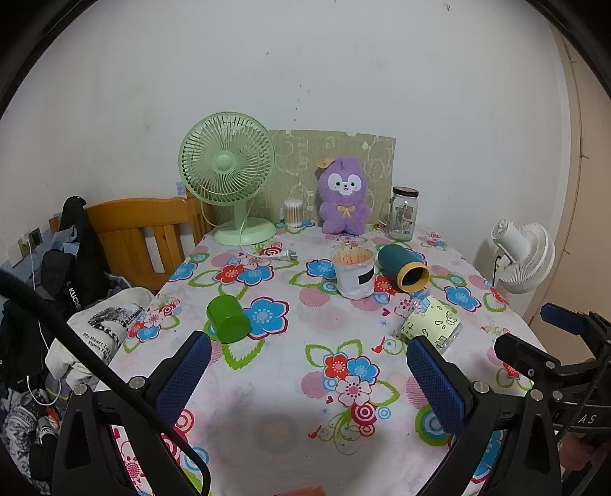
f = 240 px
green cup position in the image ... <229, 319>
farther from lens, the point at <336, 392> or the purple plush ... the purple plush
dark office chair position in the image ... no dark office chair in this image
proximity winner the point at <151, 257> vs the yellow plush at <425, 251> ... no yellow plush visible
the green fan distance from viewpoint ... 439 millimeters
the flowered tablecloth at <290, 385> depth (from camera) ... 246 millimeters
